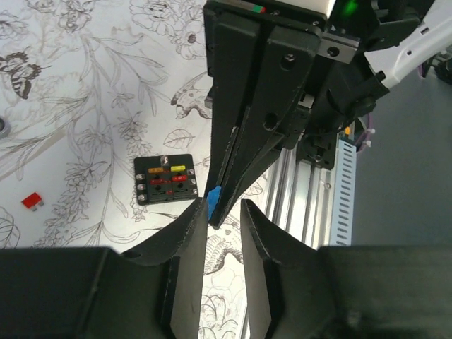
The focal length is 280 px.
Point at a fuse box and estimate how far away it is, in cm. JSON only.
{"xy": [166, 180], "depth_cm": 38.2}
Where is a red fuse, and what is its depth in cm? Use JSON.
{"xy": [32, 201], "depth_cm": 34.4}
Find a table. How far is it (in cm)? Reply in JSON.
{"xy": [85, 85], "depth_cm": 41.9}
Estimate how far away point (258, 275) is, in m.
0.070
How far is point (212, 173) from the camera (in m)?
0.169
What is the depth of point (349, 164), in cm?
50.2
